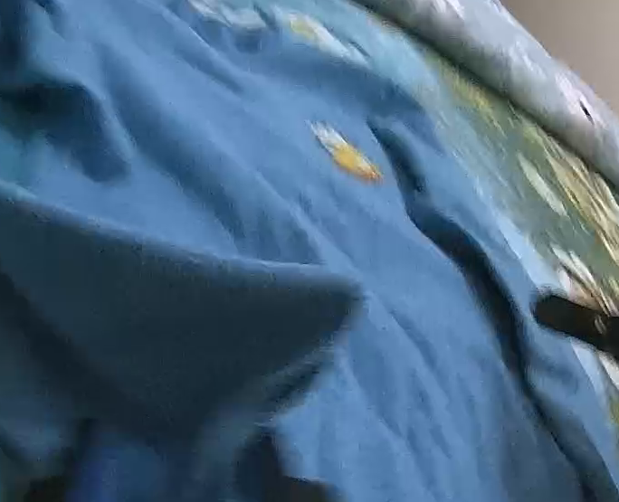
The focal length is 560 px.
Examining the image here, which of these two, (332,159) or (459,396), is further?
(332,159)

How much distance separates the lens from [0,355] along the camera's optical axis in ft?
0.439

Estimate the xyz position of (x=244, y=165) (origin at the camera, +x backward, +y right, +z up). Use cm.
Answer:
(-24.9, -2.8, 3.8)

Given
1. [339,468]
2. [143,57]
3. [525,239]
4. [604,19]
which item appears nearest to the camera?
[339,468]

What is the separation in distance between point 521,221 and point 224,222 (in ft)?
1.164

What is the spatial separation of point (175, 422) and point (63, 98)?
0.442ft

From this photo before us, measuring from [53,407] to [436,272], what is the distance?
0.224 meters

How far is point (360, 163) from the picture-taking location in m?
0.346

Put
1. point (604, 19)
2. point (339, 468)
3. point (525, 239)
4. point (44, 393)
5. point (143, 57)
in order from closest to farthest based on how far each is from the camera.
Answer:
point (44, 393), point (339, 468), point (143, 57), point (525, 239), point (604, 19)

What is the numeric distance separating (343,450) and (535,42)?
1017mm

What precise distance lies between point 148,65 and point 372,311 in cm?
15.5

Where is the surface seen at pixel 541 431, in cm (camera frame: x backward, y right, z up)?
(-28.9, 13.8, -9.8)

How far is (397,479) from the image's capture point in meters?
0.201

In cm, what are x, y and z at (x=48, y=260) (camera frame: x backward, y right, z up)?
(-12.4, -6.3, -0.2)

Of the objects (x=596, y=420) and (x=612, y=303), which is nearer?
(x=596, y=420)

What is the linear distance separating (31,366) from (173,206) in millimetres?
97

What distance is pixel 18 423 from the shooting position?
0.127 m

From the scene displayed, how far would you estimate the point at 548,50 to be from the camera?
2735mm

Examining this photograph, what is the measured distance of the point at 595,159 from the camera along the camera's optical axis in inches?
37.58

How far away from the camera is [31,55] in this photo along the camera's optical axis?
0.190 m

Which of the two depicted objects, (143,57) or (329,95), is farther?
(329,95)

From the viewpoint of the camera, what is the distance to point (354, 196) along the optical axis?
0.988 ft

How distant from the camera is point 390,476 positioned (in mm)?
200
